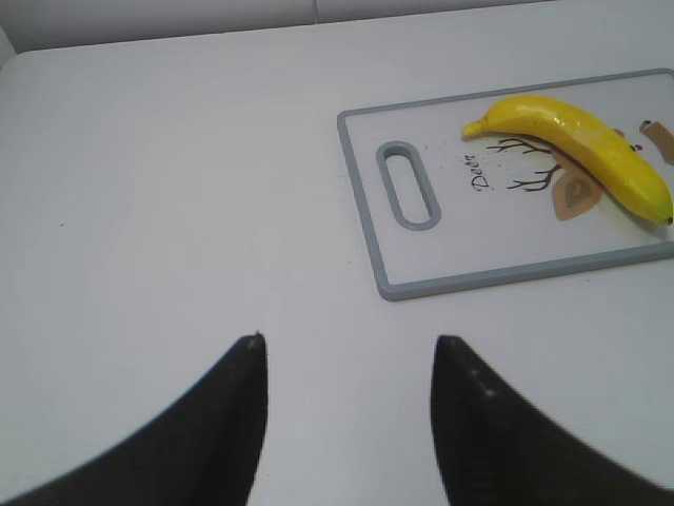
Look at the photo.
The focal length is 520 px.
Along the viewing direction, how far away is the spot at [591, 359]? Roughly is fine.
36 cm
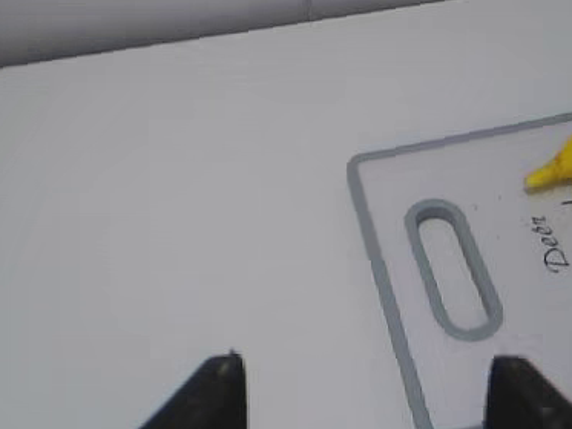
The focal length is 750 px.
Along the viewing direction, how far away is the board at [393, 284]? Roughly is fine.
47 cm
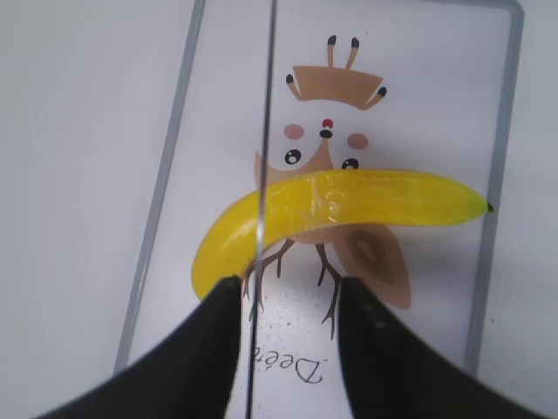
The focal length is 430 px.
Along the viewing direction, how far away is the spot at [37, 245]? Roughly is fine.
30 cm
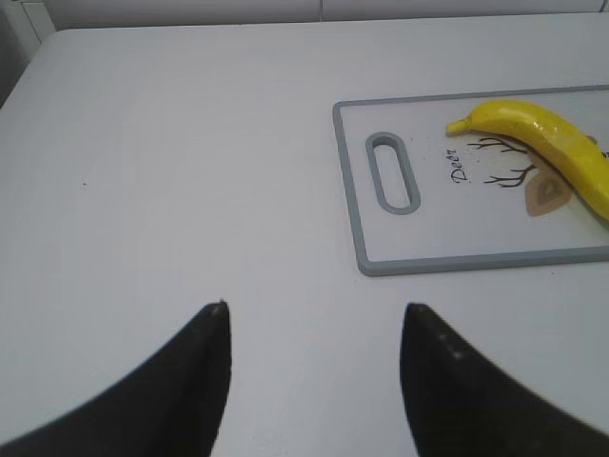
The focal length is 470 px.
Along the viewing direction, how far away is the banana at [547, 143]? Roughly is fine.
45 cm
